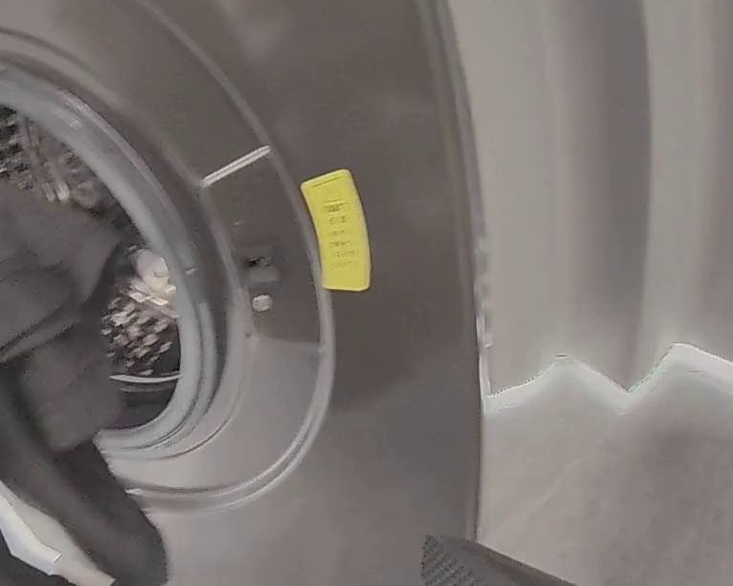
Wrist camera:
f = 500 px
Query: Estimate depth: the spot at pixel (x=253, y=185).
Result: 8 inches
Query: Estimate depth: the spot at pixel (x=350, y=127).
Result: 7 inches
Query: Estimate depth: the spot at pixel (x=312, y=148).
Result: 8 inches
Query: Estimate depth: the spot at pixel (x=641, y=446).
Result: 26 inches
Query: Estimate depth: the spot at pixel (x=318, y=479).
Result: 12 inches
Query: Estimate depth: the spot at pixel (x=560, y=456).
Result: 27 inches
